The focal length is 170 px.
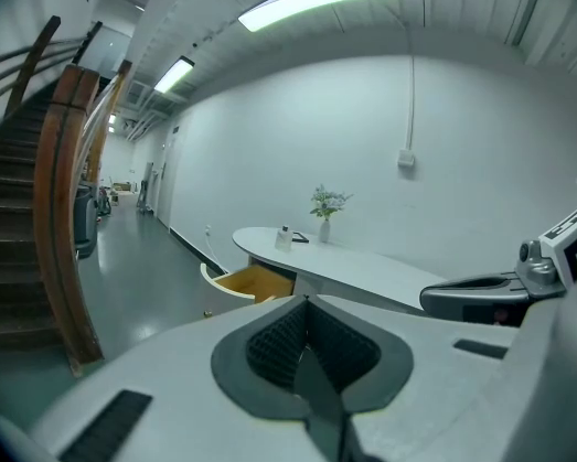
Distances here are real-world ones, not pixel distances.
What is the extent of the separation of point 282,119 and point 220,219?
113.2 cm

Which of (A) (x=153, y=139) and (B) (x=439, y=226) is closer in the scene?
(B) (x=439, y=226)

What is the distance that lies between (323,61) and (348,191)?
118.8 cm

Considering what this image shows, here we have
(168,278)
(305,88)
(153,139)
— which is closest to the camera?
(305,88)

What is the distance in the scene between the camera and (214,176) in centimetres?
170.8

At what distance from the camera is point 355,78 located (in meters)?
0.859

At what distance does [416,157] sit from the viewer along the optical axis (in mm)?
729

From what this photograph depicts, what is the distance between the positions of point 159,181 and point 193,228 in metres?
1.870

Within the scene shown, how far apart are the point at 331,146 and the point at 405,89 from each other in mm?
642

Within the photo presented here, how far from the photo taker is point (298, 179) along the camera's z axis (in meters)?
1.147

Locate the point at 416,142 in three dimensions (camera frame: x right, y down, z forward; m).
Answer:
(0.732, -0.499, 0.718)

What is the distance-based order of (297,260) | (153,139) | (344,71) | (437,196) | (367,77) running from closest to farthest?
(297,260)
(437,196)
(367,77)
(344,71)
(153,139)

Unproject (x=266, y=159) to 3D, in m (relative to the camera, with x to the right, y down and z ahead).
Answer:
(-0.189, -0.592, 1.301)

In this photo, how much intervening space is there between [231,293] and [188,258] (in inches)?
69.90

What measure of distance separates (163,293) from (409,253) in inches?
70.27

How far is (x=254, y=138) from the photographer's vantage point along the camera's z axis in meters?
1.374

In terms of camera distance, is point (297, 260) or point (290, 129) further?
point (290, 129)

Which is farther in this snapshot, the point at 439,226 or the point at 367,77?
the point at 367,77

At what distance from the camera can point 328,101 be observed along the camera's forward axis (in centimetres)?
98.6

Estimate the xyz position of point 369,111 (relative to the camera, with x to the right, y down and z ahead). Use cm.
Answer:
(51.4, -76.9, 84.5)

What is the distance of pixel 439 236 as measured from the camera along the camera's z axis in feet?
2.285

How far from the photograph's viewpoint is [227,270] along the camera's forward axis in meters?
1.628

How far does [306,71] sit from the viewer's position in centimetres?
106.4
